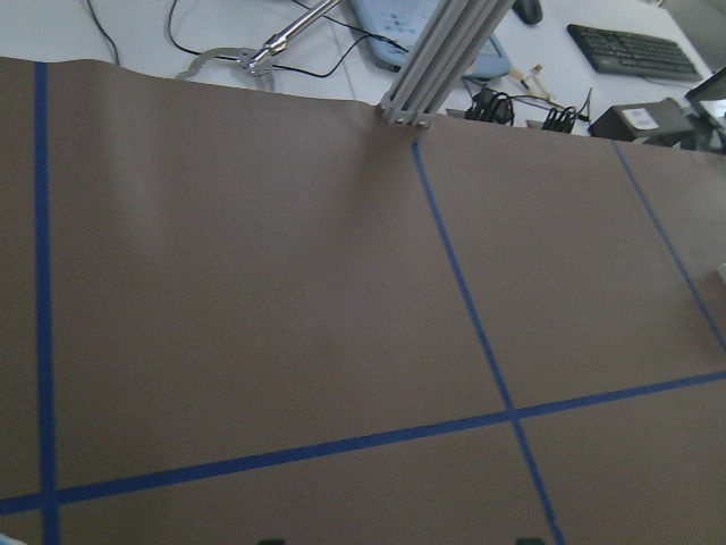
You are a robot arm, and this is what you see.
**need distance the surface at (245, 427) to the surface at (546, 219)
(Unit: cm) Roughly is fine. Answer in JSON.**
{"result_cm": 40}

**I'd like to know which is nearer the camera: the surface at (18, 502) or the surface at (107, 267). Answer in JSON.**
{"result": "surface at (18, 502)"}

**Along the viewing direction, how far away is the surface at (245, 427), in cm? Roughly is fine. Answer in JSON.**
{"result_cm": 41}

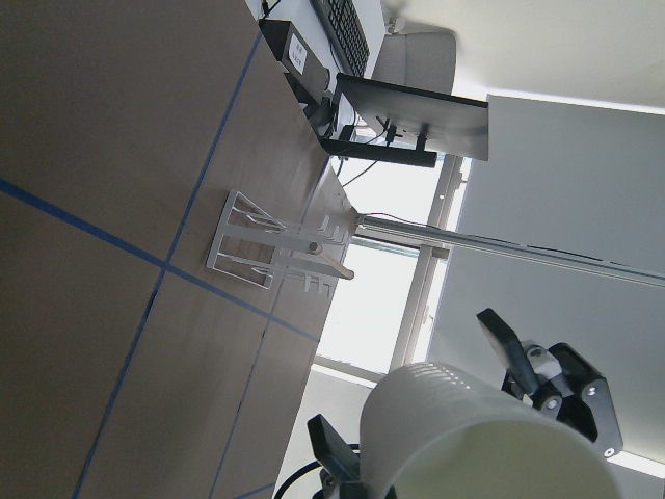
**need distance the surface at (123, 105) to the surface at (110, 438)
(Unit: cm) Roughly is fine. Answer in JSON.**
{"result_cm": 42}

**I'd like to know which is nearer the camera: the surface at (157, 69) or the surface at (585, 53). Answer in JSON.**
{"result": "surface at (157, 69)"}

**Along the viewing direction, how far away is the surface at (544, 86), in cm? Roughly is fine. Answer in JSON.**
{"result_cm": 264}

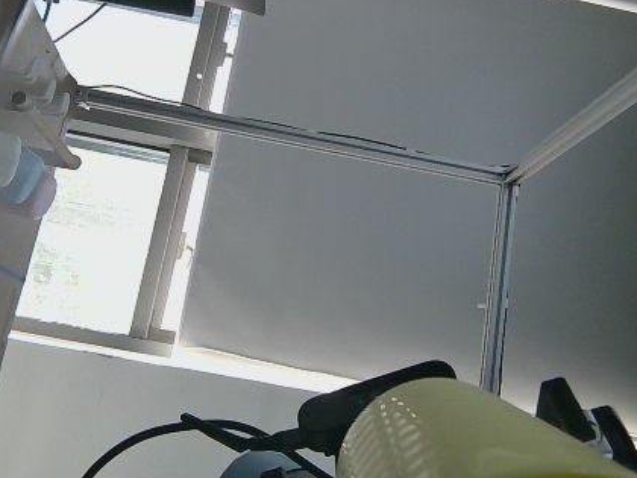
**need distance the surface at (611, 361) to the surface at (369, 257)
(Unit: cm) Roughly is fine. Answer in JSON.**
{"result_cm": 100}

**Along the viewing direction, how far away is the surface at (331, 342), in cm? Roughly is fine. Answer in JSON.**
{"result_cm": 256}

